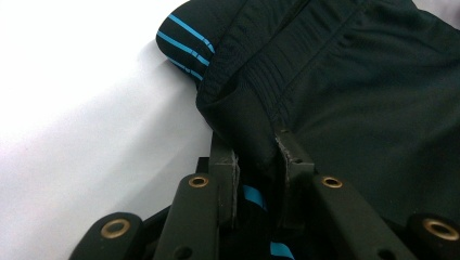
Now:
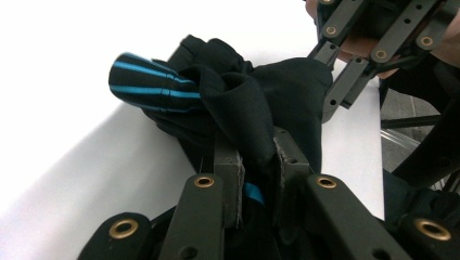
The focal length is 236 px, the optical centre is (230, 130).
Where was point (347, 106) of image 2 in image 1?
moved
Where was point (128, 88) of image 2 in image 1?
moved
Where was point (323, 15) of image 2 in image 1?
moved
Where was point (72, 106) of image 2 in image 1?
out of view
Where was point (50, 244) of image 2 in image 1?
[176, 116]
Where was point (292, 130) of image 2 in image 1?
moved
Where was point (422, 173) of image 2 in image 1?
out of view
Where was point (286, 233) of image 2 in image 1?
on the gripper
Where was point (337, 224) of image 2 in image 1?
on the gripper
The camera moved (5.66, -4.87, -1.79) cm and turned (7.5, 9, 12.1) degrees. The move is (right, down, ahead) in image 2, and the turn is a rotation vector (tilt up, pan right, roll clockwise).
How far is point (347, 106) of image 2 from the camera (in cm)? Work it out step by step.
Match in image 1: it moved, so can't triangulate
Depth: about 13.3 cm
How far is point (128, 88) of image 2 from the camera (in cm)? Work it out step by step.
Match in image 1: it moved, so can't triangulate
Depth: about 8.9 cm
